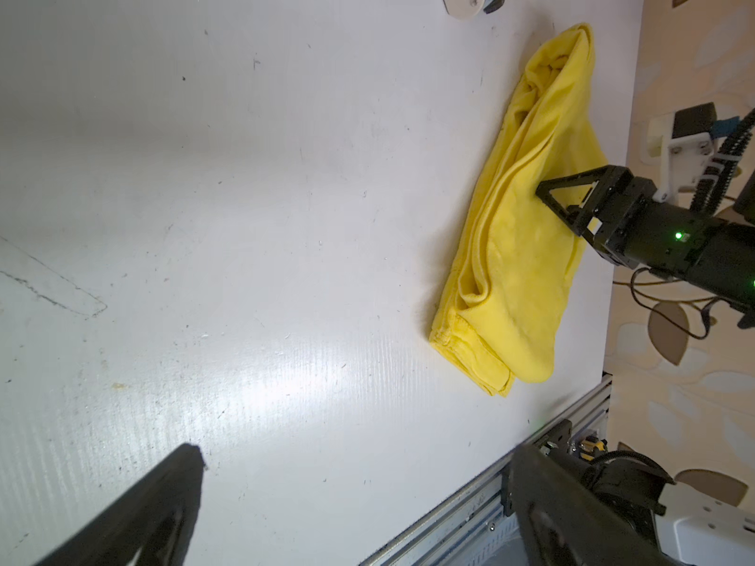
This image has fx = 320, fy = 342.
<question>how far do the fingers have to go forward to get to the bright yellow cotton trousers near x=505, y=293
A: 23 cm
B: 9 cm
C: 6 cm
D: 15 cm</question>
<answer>A</answer>
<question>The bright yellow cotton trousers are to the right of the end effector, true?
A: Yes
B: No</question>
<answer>A</answer>
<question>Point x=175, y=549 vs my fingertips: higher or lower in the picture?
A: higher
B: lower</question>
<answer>B</answer>
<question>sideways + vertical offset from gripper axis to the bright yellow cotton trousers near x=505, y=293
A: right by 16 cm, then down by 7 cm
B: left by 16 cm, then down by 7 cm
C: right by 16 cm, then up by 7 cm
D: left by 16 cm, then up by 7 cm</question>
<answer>A</answer>
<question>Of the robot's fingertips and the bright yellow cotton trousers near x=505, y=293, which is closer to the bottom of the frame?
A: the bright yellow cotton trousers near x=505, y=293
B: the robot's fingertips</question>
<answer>B</answer>
